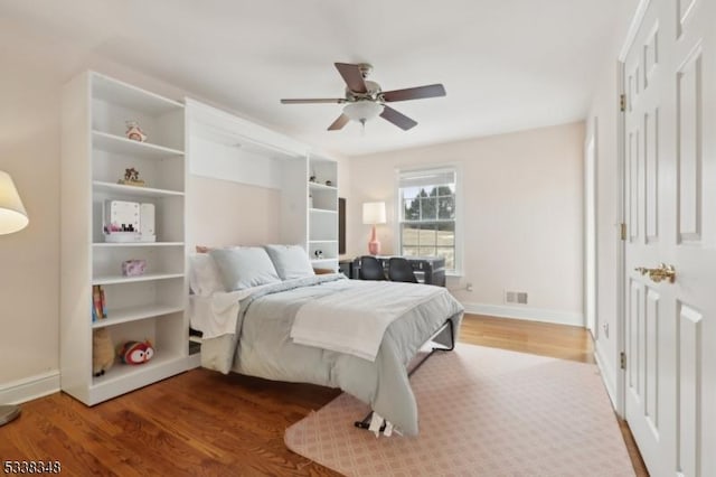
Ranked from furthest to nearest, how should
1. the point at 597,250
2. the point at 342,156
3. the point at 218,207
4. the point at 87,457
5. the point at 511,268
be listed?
1. the point at 342,156
2. the point at 511,268
3. the point at 218,207
4. the point at 597,250
5. the point at 87,457

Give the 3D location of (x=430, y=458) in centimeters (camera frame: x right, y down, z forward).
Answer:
(37, 112, 175)

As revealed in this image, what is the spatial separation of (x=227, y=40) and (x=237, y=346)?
7.40 ft

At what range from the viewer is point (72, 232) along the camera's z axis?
8.00 feet

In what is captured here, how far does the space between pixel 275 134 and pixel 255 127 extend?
0.28 metres

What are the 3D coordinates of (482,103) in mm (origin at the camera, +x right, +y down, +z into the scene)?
(1341, -1450, 3693)

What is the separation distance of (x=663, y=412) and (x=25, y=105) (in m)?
4.01

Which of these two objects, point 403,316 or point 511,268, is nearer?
point 403,316

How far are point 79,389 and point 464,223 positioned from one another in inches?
181

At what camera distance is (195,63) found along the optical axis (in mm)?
2838

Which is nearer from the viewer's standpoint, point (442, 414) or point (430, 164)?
point (442, 414)

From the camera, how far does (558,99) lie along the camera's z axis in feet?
11.8

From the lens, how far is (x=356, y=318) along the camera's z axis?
2115 mm

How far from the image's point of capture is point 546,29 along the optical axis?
2400mm

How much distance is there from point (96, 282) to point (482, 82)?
353cm

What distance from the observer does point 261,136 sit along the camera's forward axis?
3.71 m

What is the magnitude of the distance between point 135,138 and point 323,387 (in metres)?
2.42

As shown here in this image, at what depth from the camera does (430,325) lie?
2543mm

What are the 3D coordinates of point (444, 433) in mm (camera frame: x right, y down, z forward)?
(497, 1119, 1969)

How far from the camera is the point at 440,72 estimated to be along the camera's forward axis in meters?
2.98

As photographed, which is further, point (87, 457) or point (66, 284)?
point (66, 284)

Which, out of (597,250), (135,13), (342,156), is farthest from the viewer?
(342,156)

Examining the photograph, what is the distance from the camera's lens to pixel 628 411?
2.01 metres
